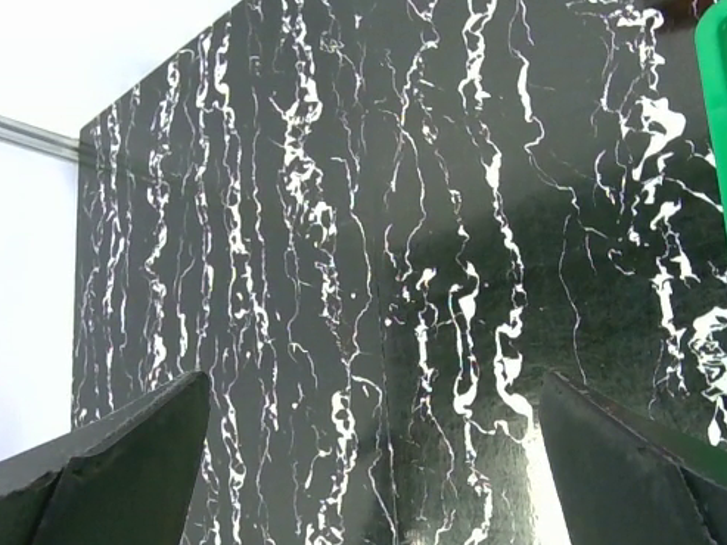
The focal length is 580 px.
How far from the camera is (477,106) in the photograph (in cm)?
48.8

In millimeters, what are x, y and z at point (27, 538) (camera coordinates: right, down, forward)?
(-43, 34, 72)

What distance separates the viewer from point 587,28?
0.437 meters

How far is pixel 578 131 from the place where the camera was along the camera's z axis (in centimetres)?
42.6

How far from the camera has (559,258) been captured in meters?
0.418

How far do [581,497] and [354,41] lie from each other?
55.8 cm

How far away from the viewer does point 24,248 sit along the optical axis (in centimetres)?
91.2

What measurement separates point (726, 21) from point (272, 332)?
0.455 m

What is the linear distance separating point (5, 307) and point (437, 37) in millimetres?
740

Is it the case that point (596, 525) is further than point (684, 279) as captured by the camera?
No

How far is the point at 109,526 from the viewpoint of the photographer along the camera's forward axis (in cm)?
9.3

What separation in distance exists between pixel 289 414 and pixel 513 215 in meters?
0.290

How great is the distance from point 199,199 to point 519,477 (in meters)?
0.509

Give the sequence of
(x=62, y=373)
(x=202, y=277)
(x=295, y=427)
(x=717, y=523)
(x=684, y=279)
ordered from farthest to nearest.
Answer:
(x=62, y=373), (x=202, y=277), (x=295, y=427), (x=684, y=279), (x=717, y=523)

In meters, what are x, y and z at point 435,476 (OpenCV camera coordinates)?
(0.058, 0.164, 0.452)

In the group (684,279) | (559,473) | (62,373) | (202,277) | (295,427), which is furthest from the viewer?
(62,373)

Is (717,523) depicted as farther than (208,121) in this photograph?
No

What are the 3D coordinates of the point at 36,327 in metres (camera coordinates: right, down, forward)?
(-0.504, 0.086, 0.892)

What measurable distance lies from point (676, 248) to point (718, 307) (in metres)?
0.046

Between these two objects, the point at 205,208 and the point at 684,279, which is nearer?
the point at 684,279

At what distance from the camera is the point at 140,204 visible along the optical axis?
817mm

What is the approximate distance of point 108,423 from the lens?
105mm

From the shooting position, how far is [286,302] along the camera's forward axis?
0.595m
